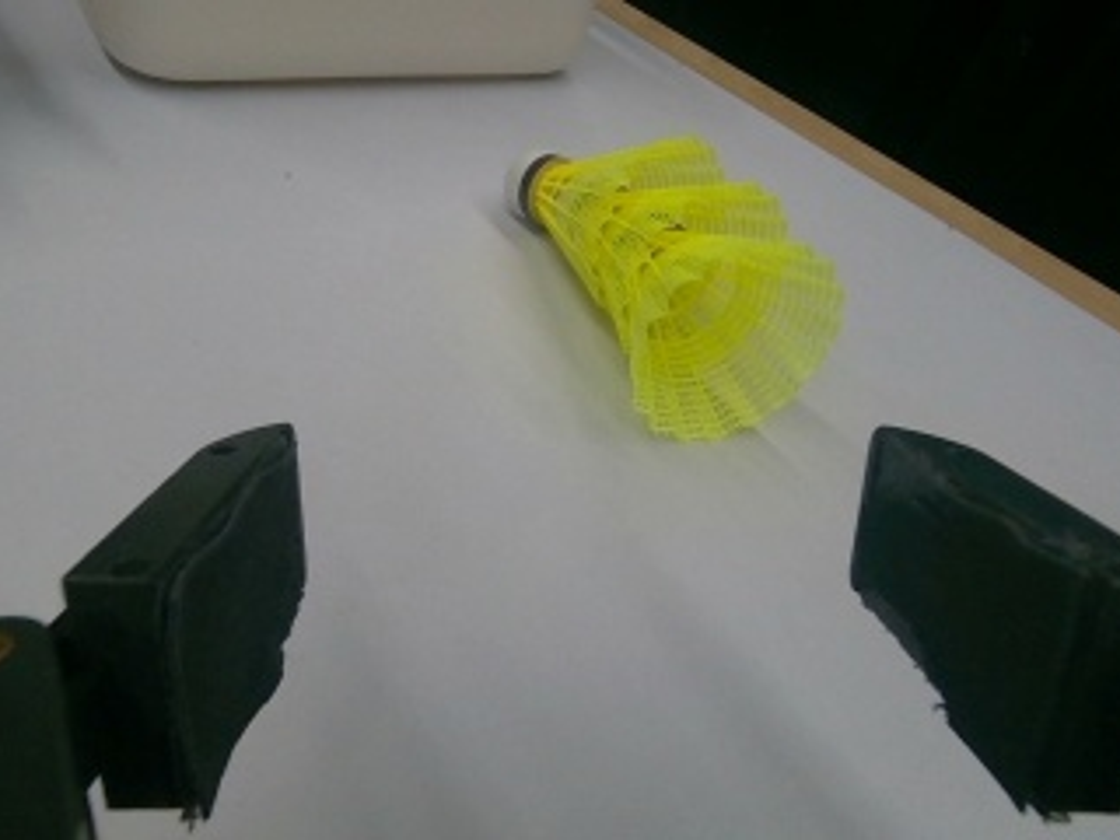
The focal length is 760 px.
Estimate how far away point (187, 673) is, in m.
0.064
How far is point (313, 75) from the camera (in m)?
0.345
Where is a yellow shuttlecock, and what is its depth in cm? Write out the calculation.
Position in the image: (719, 295)
Edges: (618, 152), (777, 407)
Size in pixels = sqrt((777 - 618)**2 + (407 - 152)**2) = 301 px
True size ~ 9.7 cm
Depth = focal length * true size / size in pixels = 760 * 9.7 / 301 = 24.5 cm
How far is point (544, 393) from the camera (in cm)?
23.2
